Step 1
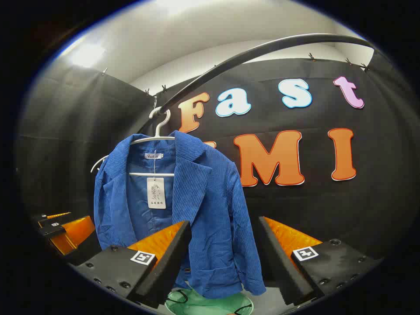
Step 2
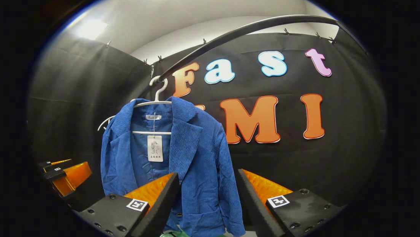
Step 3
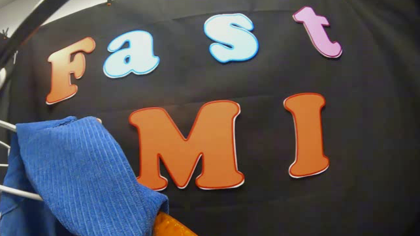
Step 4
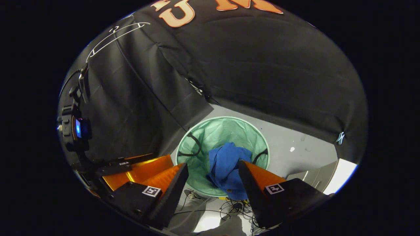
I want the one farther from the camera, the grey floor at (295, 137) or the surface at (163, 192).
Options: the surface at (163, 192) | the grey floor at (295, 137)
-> the grey floor at (295, 137)
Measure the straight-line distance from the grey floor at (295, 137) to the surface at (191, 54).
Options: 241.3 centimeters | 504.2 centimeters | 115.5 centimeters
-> 115.5 centimeters
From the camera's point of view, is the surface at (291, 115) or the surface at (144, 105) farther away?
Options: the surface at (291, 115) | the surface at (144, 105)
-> the surface at (144, 105)
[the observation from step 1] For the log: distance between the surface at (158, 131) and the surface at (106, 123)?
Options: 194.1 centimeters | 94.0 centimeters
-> 94.0 centimeters
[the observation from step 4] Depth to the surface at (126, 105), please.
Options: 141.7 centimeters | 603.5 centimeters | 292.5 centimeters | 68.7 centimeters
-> 68.7 centimeters
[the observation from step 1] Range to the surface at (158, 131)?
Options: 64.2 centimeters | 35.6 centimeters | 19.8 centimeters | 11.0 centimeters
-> 35.6 centimeters
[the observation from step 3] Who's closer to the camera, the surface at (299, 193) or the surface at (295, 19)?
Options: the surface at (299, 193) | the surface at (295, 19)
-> the surface at (299, 193)
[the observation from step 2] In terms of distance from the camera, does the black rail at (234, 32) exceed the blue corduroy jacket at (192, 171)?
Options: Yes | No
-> No
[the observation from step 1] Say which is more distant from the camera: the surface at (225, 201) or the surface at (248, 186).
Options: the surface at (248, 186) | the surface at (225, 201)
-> the surface at (248, 186)
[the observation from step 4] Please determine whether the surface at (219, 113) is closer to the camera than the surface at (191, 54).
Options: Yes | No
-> No
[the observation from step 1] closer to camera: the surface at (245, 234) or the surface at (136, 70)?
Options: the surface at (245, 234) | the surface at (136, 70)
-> the surface at (245, 234)
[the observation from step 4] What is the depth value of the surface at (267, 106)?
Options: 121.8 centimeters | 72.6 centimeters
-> 72.6 centimeters
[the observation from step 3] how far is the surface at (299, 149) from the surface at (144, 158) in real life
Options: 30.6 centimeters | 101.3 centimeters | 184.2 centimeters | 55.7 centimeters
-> 55.7 centimeters
